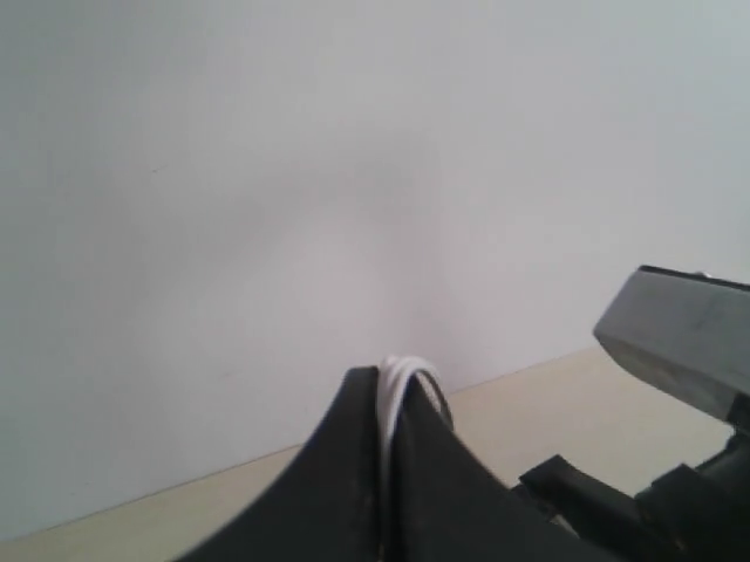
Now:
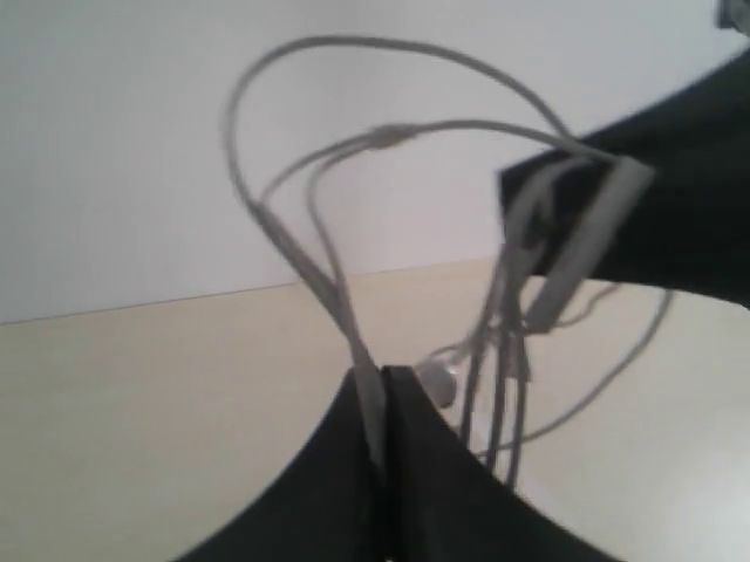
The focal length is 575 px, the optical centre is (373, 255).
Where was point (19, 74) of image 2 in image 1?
[163, 284]
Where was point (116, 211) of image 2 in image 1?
[251, 375]
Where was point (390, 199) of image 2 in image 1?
[493, 311]
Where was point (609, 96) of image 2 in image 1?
[695, 165]
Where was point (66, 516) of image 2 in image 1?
out of view
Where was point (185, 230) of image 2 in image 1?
[311, 379]
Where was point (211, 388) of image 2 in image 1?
hidden
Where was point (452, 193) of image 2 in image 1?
[554, 292]
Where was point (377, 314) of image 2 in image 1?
[504, 427]
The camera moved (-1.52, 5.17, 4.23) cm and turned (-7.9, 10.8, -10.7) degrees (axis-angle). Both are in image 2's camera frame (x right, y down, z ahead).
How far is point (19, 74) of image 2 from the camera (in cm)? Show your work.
Match in image 1: (163, 284)
Lens distortion: small
With the camera's turn undone = (163, 284) rotated by (7.9, -10.8, 10.7) degrees = (33, 149)
Disparity in y = 149 − 74 = 75 px
Pixels from centre = 149 − 255 = -106 px
Depth = (focal length × move down − pixels from centre × move ahead) ÷ disparity = (575 × 5.17 − (-106) × 4.23) ÷ 75 = (2972.75 − (-448.38)) ÷ 75 = 3421.13 ÷ 75 = 45.6 cm
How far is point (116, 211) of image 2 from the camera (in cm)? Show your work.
Match in image 1: (251, 375)
Lens distortion: small
With the camera's turn undone = (251, 375) rotated by (7.9, -10.8, 10.7) degrees = (121, 263)
Disparity in y = 263 − 211 = 52 px
Pixels from centre = 263 − 255 = 8 px
Depth = (focal length × move down − pixels from centre × move ahead) ÷ disparity = (575 × 5.17 − 8 × 4.23) ÷ 52 = (2972.75 − 33.84) ÷ 52 = 2938.91 ÷ 52 = 56.5 cm
